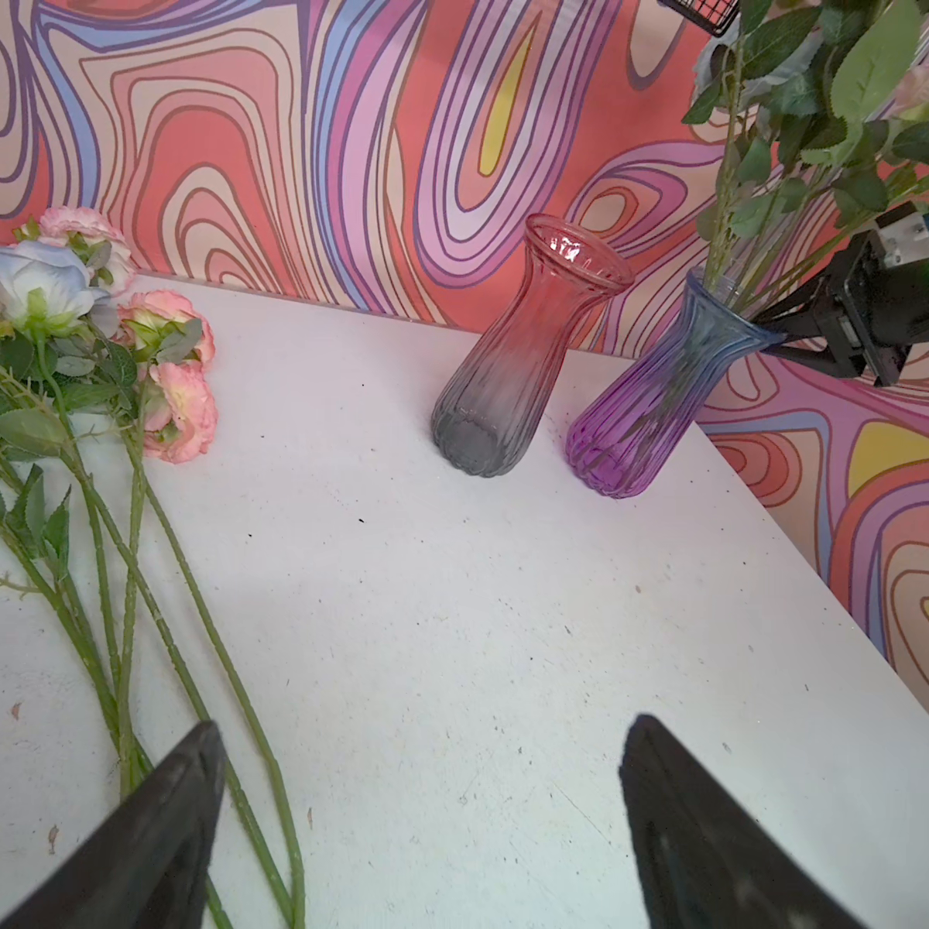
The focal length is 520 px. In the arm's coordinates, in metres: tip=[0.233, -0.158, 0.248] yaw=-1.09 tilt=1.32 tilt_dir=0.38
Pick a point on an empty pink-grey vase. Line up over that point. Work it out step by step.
Empty pink-grey vase: pixel (524, 354)
Spot straight below the gripper: below the picture
Offset right in the picture ≈ 0.142 m
Offset up in the picture ≈ 0.351 m
Picture right, in the arm's axes = (cos(yaw), sin(yaw)) = (cos(-1.09), sin(-1.09)) = (0.462, -0.887)
Picture up, in the arm's axes = (-sin(yaw), cos(yaw)) = (0.887, 0.462)
Move = offset right · picture right + offset up · picture up = 0.142 · (0.462, -0.887) + 0.351 · (0.887, 0.462) = (0.377, 0.036) m
Goal = tip + move = (0.233, -0.158) + (0.377, 0.036) = (0.610, -0.122) m
Length of the move = √(0.377² + 0.036²) = 0.379 m
Lined up to begin with (within 0.02 m)? 0.379 ≥ 0.02, so no
